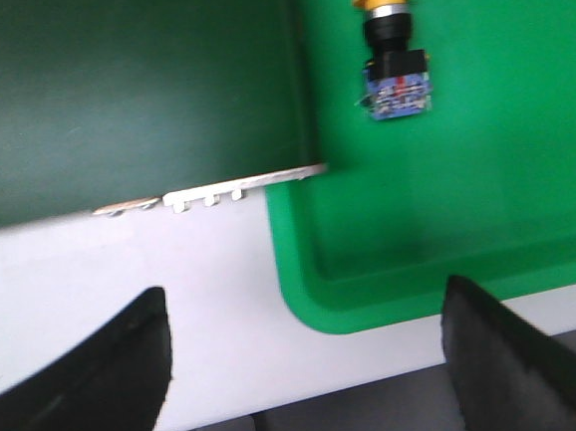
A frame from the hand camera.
### How much more forward travel do the fingers need to be level with the button at 391,53 (inches)?
The forward offset of the button at 391,53 from the gripper's fingertips along the approach axis is 7.8 inches.

### Identify whether the button at 391,53 is left or right of the gripper in the image.
Horizontally, the button at 391,53 is offset from the gripper to the right.

### in the cam frame, jaws up or down toward the button at 391,53
The gripper, to aim squarely at the button at 391,53, must move in the image up.

